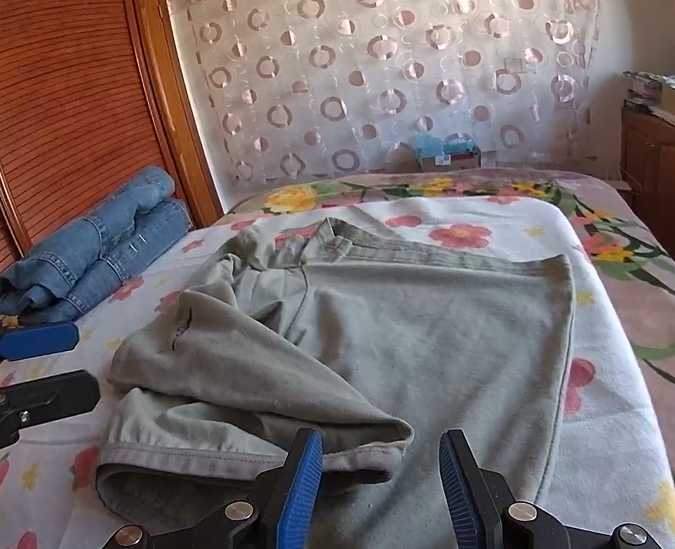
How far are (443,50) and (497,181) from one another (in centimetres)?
97.5

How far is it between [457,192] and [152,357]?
1128 millimetres

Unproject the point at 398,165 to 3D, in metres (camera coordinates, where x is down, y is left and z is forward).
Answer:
(-0.621, -0.324, 2.070)

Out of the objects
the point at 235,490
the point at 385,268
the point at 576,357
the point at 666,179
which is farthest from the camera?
the point at 666,179

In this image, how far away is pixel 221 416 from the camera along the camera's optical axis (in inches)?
7.05

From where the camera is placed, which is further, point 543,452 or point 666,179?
point 666,179

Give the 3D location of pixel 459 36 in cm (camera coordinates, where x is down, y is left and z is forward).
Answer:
(-126.8, -56.9, 162.2)

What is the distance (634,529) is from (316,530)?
4.55 inches

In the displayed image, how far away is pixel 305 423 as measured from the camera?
0.540ft

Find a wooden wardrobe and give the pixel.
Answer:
[45,97]

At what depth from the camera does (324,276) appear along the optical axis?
0.30 meters

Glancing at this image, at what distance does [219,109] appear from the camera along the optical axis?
2.15 metres

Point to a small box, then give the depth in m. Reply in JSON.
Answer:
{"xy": [445, 160], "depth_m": 1.786}

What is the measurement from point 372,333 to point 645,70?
227.9cm

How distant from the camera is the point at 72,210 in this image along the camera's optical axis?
3.027ft

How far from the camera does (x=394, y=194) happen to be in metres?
1.28

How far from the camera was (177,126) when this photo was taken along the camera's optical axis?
6.792ft

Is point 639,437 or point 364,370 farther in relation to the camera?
point 364,370

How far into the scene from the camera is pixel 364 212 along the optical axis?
41.7cm
